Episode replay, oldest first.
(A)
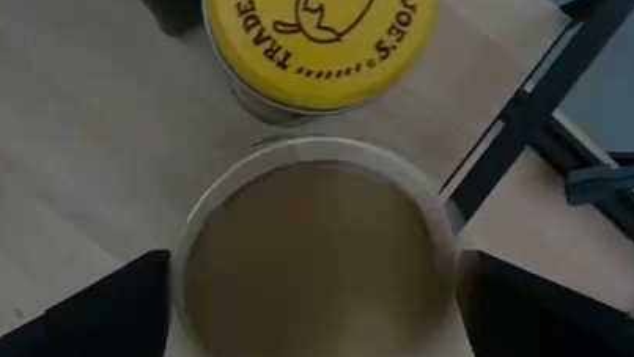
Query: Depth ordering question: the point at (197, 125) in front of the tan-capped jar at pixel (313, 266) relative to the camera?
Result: no
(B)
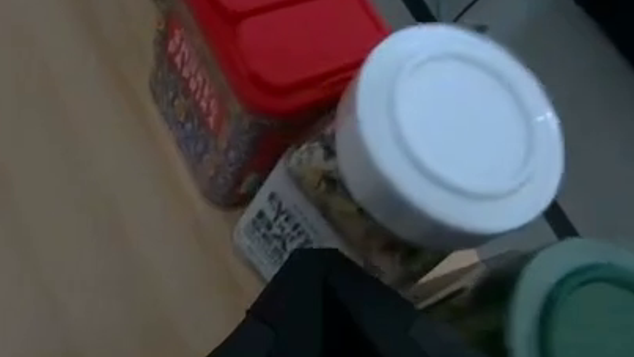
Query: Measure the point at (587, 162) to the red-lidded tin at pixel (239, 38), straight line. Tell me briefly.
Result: The Euclidean distance from the point at (587, 162) to the red-lidded tin at pixel (239, 38) measures 165cm.
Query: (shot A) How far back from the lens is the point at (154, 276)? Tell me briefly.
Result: The estimated depth of the point at (154, 276) from the camera is 9cm.
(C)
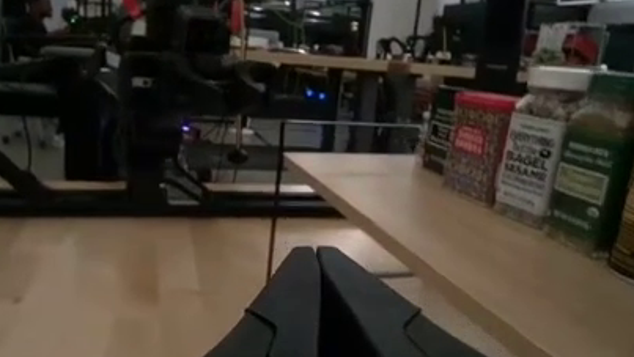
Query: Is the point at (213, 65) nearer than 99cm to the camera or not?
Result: yes
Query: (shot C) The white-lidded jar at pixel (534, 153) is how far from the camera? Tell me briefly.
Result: Seen from the camera, the white-lidded jar at pixel (534, 153) lies at a depth of 36cm.
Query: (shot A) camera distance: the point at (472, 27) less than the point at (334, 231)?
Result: no
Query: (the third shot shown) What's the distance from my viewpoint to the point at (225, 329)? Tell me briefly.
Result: The point at (225, 329) appears at a camera distance of 46cm.
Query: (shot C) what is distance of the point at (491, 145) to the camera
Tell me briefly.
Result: The z-distance from the camera to the point at (491, 145) is 39cm.
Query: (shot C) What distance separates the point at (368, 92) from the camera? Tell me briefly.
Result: The camera is separated from the point at (368, 92) by 272cm.
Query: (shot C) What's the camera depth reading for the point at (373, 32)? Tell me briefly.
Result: Measured from the camera, the point at (373, 32) is 549cm away.
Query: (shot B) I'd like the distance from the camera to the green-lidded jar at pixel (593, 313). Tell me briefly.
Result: Along the camera's viewing axis, the green-lidded jar at pixel (593, 313) is 9cm out.
